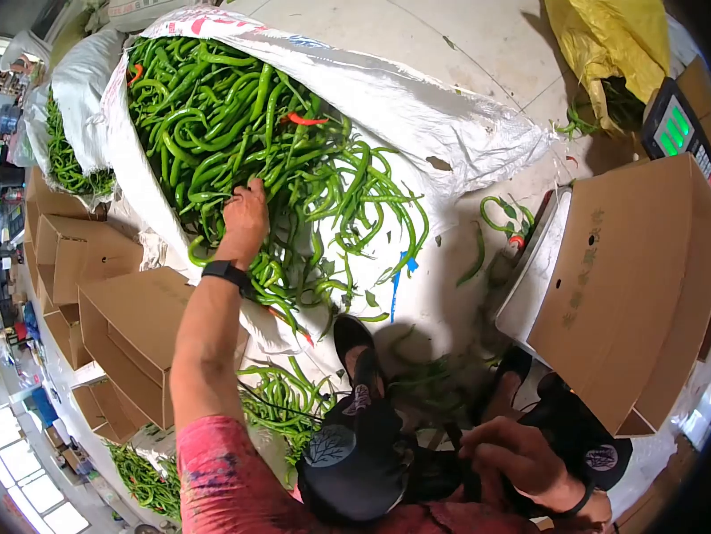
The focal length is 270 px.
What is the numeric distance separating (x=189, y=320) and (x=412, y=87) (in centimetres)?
38.6

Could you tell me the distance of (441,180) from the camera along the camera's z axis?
42.8 cm

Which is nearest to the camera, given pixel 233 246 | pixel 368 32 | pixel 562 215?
pixel 233 246

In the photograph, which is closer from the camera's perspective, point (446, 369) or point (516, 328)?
point (516, 328)

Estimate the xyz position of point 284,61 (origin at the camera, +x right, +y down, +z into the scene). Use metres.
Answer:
(-0.095, -0.289, 0.297)

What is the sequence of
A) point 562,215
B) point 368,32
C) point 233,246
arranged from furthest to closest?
point 368,32
point 562,215
point 233,246

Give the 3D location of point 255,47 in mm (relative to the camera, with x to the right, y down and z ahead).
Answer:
(-135, -308, 274)

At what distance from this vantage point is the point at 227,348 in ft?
0.93

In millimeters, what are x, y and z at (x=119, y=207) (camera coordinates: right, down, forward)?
(-847, -202, 696)

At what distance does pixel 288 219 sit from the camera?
56.7cm

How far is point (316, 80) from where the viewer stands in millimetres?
320

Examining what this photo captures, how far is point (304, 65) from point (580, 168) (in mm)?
672

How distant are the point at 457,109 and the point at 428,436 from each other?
73.0 centimetres

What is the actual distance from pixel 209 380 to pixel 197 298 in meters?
0.10

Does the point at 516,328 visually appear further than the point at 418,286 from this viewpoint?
No

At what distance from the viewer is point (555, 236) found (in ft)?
1.46

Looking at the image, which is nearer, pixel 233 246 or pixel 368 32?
pixel 233 246

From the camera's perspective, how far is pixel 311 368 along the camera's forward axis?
663mm

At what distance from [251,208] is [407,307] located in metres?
0.39

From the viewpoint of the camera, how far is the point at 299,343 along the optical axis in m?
0.64

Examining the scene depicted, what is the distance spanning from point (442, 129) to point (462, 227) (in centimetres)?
28.0

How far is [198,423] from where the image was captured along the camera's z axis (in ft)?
0.65

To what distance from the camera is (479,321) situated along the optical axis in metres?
0.58
